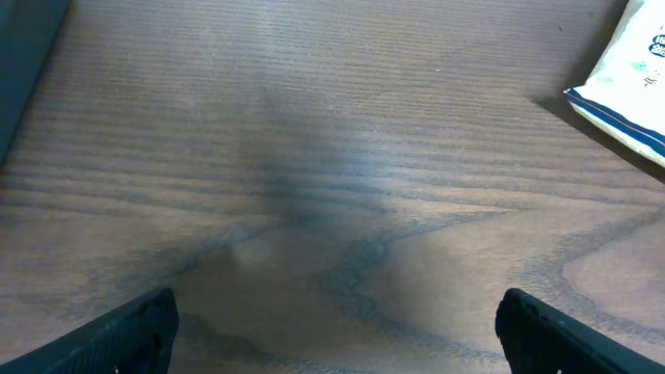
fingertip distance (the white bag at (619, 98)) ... 203 millimetres
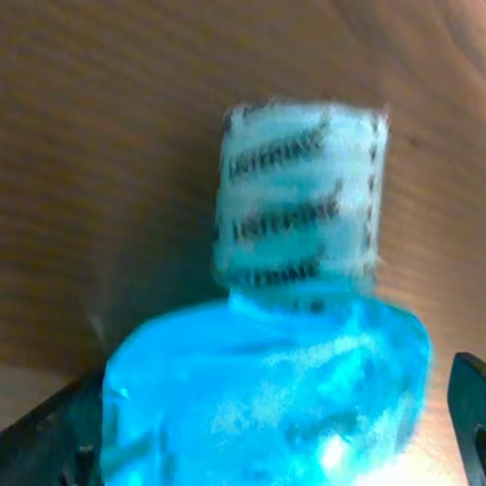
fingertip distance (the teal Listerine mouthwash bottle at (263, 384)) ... 17 millimetres
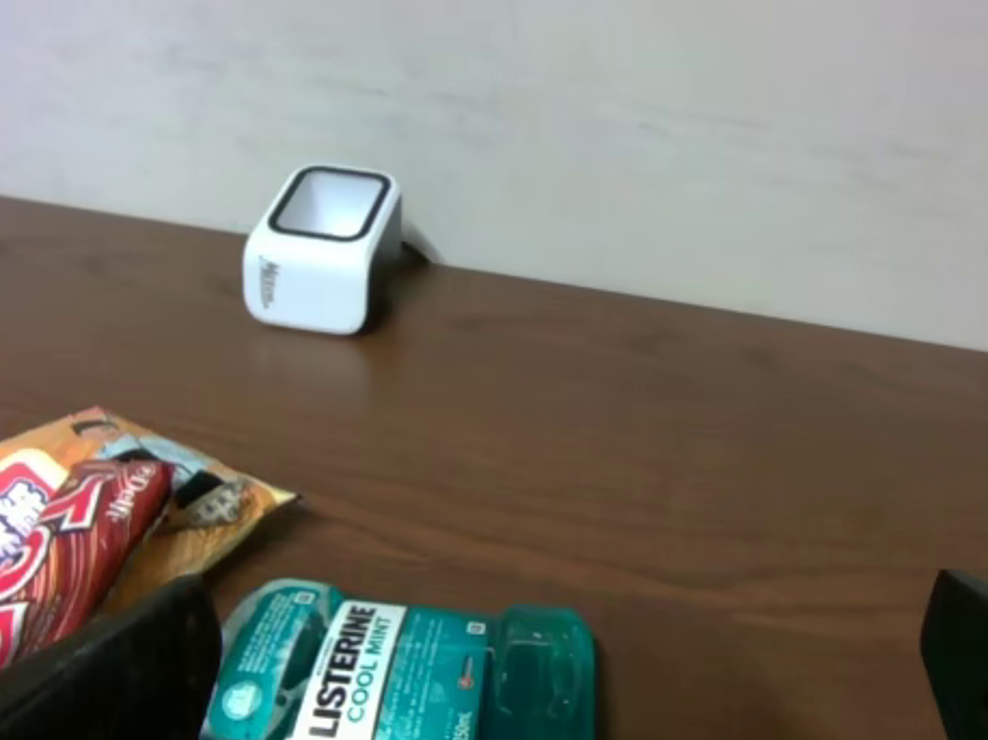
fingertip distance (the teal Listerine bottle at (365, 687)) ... 154 millimetres
